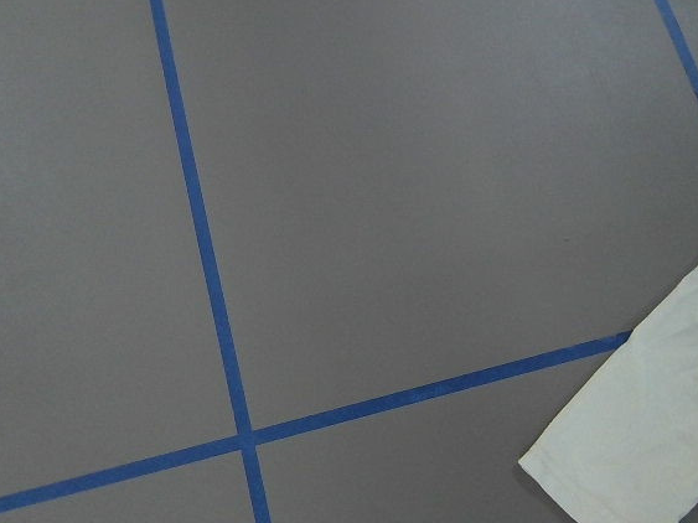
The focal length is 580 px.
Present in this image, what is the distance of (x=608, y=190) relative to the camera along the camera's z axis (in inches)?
17.03

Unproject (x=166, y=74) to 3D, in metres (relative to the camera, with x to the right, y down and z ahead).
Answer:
(-0.142, -0.146, 0.454)

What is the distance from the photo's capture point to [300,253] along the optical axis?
16.57 inches

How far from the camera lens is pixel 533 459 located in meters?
0.383

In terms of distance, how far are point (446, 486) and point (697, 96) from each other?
357 millimetres

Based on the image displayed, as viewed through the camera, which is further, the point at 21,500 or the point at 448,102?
the point at 448,102

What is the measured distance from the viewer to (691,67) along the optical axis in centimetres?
45.7

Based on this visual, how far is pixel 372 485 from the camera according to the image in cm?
38.5

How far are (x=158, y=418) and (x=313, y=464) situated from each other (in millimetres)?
110

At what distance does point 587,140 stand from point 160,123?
12.87 inches

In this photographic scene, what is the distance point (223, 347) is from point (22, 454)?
5.92 inches

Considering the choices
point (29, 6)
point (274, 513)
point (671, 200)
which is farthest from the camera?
point (29, 6)

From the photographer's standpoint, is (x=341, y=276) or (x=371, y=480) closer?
(x=371, y=480)

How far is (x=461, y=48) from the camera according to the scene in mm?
459

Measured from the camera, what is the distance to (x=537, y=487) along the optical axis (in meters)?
0.384

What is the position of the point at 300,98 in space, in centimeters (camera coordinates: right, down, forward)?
(-3.7, -12.6, 44.9)

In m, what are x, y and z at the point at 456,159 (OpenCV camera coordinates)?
(0.082, -0.078, 0.438)

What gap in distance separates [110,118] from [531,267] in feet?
1.102

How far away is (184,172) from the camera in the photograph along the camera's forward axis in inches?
17.12

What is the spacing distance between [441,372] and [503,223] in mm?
119

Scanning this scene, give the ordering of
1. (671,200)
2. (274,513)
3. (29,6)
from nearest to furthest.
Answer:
(274,513) < (671,200) < (29,6)

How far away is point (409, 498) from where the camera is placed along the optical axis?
0.383 meters

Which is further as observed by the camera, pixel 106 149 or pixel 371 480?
pixel 106 149
